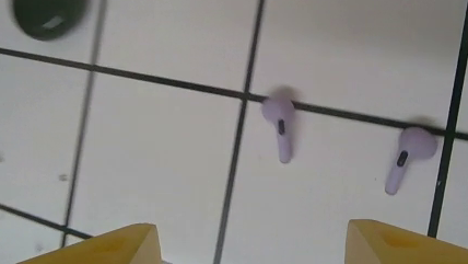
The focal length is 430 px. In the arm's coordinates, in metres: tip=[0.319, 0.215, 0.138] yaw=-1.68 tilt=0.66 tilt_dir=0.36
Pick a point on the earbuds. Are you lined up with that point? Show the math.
Earbuds: at (279, 124)
Spot straight below the gripper: (335, 181)
Error right in the picture: about -0.023 m
Error up in the picture: about 0.028 m
Picture right, in the arm's axes = (cos(yaw), sin(yaw)) = (cos(-1.68), sin(-1.68)) = (-0.109, -0.994)
Picture up, in the arm's axes = (-sin(yaw), cos(yaw)) = (0.994, -0.109)
Move = error right * picture right + error up * picture up = -0.023 * (-0.109, -0.994) + 0.028 * (0.994, -0.109) = (0.030, 0.020) m
New position = tip + move = (0.319, 0.215) + (0.030, 0.020) = (0.349, 0.235) m
Distance to move = sqrt(0.030^2 + 0.020^2) = 0.036 m
Lined up (within 0.02 m)? 0.036 >= 0.02, so no
